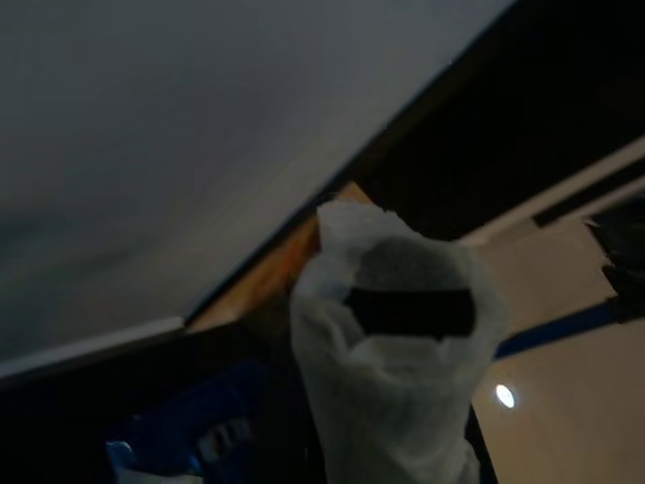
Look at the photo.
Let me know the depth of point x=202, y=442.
Point x=202, y=442 sits about 0.639m away.
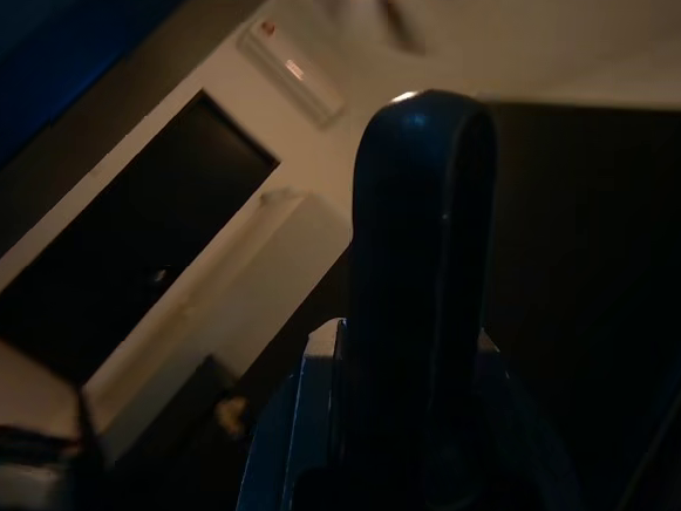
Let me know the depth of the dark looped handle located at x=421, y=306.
The dark looped handle located at x=421, y=306 sits about 0.062m away.
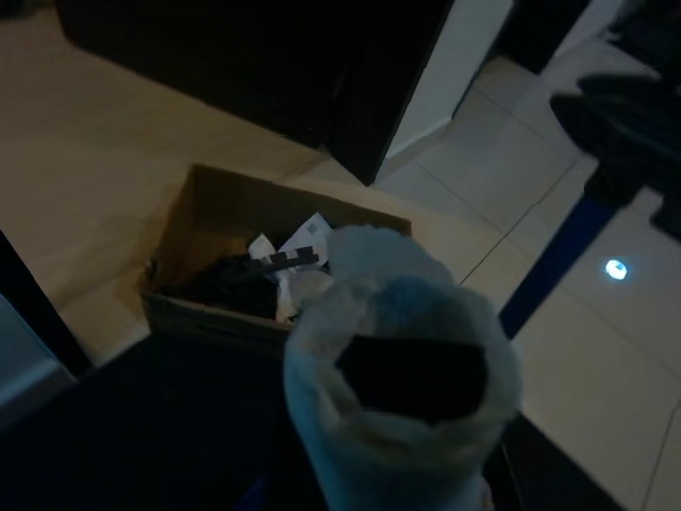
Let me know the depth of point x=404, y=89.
Point x=404, y=89 sits about 0.875m away.
